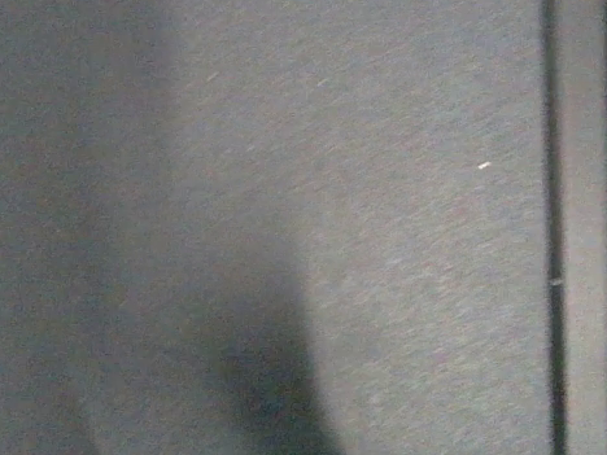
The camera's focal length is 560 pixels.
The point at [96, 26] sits four inches from the camera.
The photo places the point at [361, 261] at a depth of four inches.
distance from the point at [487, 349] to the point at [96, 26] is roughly four inches
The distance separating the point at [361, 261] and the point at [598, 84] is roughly two inches.
